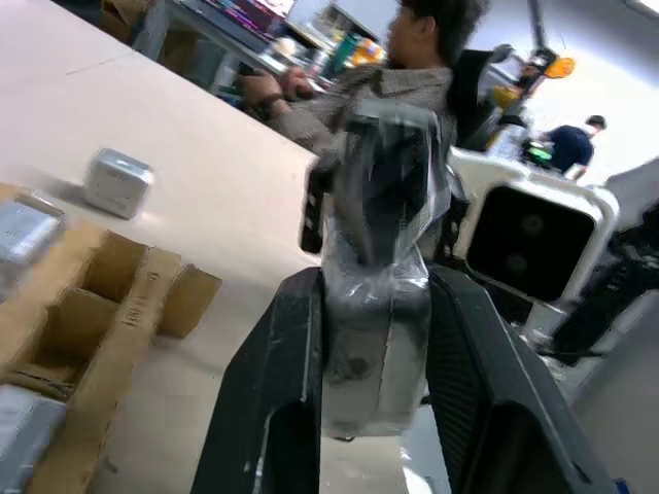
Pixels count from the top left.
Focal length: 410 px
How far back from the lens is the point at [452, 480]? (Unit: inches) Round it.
3
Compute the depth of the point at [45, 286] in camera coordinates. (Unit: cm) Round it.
19
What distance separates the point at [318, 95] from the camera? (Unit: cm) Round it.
105
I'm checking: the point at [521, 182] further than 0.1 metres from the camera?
Yes
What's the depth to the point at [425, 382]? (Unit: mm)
91
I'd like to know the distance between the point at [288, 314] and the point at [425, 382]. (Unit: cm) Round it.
4
